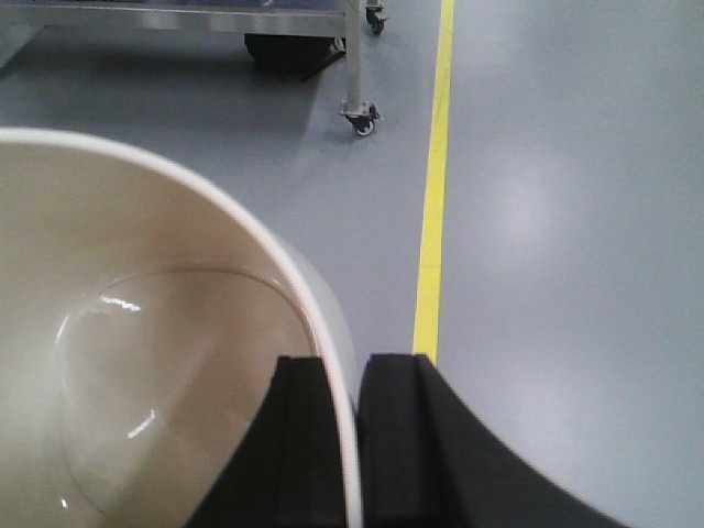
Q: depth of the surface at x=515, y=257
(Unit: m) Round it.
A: approximately 1.42 m
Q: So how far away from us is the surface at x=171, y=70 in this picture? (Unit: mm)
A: approximately 2321 mm
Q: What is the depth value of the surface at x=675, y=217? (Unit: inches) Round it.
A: approximately 59 in
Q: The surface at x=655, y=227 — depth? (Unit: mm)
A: approximately 1467 mm
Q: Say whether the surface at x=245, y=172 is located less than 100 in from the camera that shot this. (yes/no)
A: yes
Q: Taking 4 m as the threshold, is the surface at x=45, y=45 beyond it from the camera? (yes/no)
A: no
